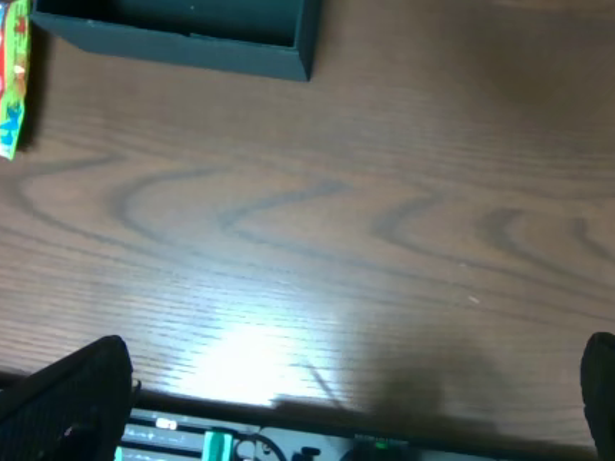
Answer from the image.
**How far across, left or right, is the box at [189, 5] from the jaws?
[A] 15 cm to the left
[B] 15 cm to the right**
[A]

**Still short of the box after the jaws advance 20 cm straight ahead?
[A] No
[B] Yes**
[B]

